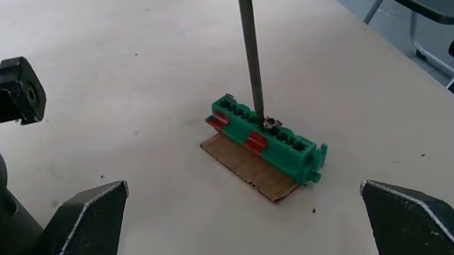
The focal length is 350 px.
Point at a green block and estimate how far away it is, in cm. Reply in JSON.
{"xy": [293, 154], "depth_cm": 12.0}
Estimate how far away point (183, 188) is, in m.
0.133
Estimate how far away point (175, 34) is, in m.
0.209
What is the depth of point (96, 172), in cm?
14.2
